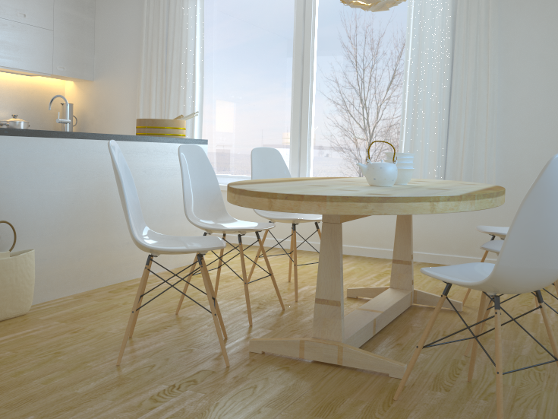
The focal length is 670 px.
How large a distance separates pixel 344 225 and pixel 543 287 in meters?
3.65

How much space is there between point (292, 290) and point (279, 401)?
1.90 m

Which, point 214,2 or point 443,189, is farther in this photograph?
point 214,2

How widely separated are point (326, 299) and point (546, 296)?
218 cm

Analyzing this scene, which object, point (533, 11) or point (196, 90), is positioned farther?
point (196, 90)

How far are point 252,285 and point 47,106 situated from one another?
3.67 meters

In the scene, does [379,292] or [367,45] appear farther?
[367,45]

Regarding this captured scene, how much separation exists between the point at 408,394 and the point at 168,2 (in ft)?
16.4

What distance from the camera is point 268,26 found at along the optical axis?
6.15m

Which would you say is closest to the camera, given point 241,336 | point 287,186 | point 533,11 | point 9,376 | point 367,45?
point 9,376

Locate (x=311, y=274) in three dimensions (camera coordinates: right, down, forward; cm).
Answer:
(23, 47, 485)

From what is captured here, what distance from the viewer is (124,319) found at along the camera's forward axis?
11.1 feet

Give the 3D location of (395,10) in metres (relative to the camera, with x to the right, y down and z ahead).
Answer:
(0.98, -1.68, 5.66)

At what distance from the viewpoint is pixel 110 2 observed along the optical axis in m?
6.75

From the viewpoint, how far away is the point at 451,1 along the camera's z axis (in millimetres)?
5295

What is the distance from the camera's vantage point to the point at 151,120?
4.90m

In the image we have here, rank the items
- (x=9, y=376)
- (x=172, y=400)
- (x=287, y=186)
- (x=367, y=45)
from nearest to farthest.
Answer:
(x=172, y=400), (x=9, y=376), (x=287, y=186), (x=367, y=45)

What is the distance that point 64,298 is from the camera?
381 cm

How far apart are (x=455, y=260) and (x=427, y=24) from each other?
191 cm

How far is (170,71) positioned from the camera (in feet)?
21.0

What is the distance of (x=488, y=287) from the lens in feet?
7.02

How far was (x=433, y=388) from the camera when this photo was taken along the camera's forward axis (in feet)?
8.46

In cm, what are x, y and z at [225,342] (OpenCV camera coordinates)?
(-24, 60, 307)
